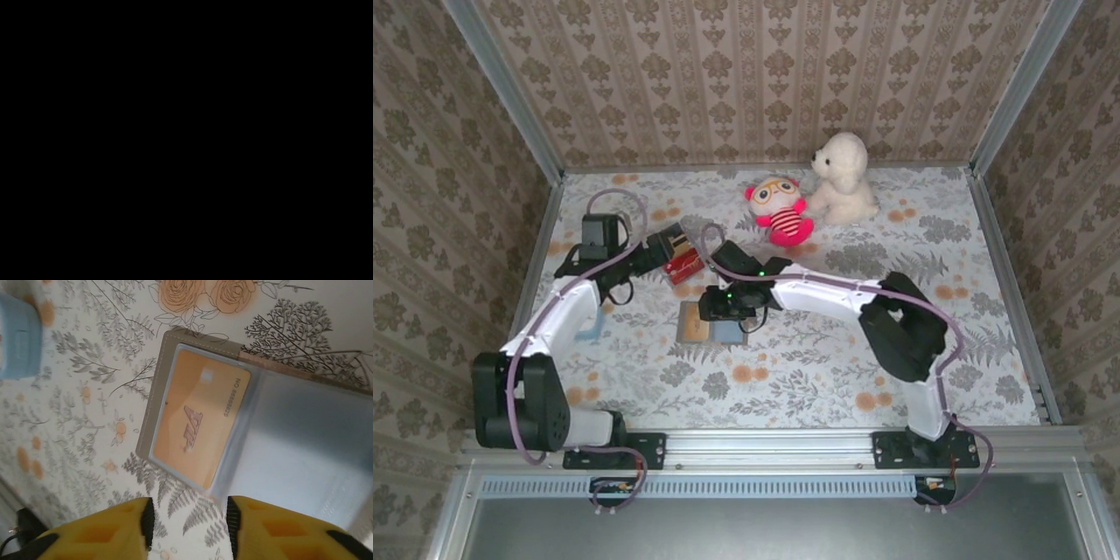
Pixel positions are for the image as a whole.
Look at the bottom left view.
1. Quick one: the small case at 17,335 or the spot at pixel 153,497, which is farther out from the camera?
The small case at 17,335.
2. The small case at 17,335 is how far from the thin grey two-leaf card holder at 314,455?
293 mm.
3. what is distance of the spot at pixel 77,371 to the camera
235 mm.
